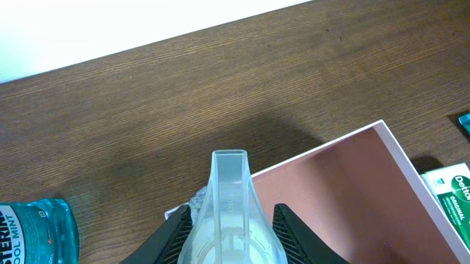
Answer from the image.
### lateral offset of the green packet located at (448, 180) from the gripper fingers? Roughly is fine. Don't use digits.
Right by twenty-three centimetres.

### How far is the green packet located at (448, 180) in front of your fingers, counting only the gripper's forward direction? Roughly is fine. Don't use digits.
Fourteen centimetres.

